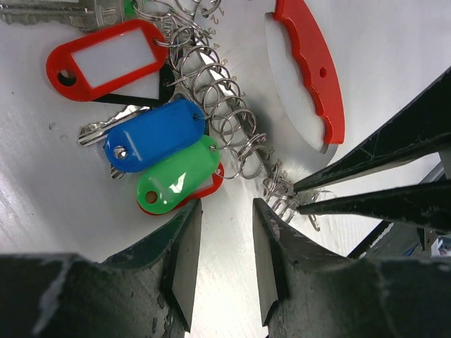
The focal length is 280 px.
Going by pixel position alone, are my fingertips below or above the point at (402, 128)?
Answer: below
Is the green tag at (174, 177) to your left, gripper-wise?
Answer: yes
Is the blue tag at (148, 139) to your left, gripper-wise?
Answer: yes
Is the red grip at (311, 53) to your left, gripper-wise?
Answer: no
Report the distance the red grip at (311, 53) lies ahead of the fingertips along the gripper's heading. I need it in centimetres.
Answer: 9 centimeters
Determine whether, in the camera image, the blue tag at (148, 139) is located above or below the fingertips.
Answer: above
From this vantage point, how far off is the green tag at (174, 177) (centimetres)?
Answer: 13 centimeters
